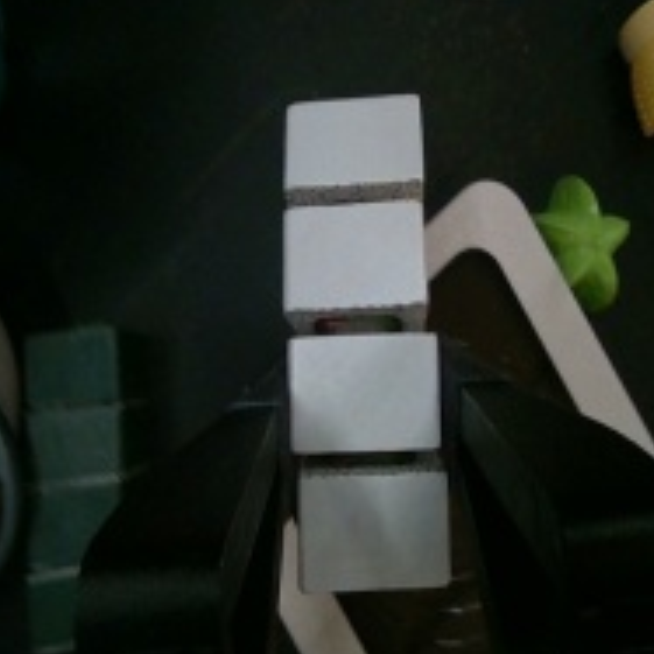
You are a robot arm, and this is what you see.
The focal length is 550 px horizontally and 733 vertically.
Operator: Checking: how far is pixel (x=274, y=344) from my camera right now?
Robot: 9.8 in
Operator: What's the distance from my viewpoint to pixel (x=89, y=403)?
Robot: 8.1 in
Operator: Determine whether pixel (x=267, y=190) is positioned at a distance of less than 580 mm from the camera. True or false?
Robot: true
